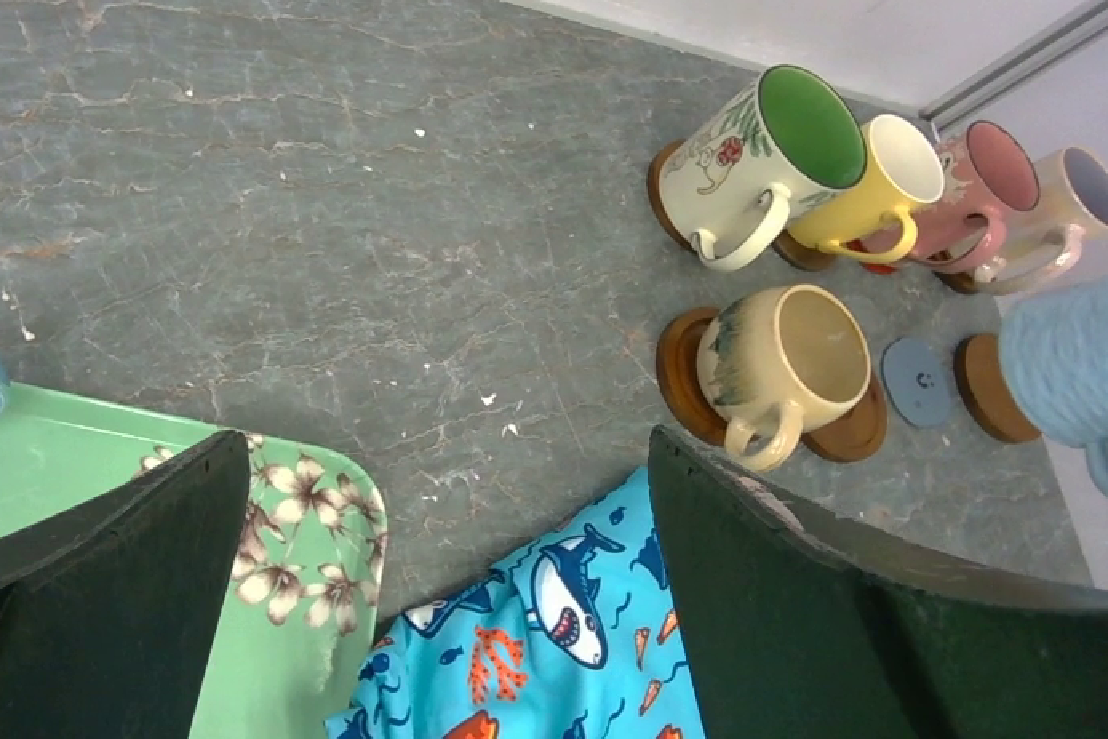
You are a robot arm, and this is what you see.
If this image had been mistakenly mirrored left-to-right, on which side of the pink mug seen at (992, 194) would the beige cup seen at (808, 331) appear, left or right?
A) left B) right
B) right
Left or right: which direction should I push the pink mug to close its gap with the photo's centre line?
A) left B) right
A) left
With 12 o'clock as straight ahead, which is closer to the direction of the beige cup for a viewer at the camera looking where it looks: 9 o'clock or 3 o'clock?
A) 3 o'clock B) 9 o'clock
A) 3 o'clock
